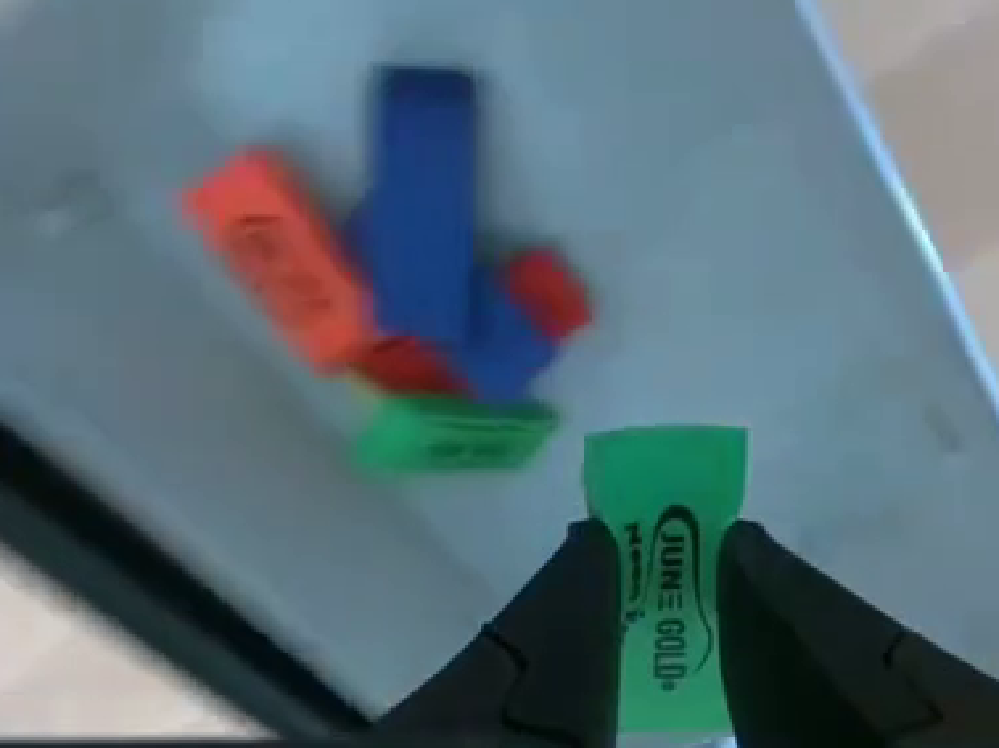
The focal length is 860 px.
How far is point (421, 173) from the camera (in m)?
0.165
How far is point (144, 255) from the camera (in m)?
0.185
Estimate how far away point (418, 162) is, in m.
0.164
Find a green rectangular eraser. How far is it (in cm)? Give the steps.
Location: (434, 434)
Opposite edges: (360, 434), (548, 434)
Size in pixels = 548 − 360 = 188 px
True size ≈ 4.3 cm
Depth = focal length × true size / size in pixels = 860 × 4.3 / 188 = 19.7 cm
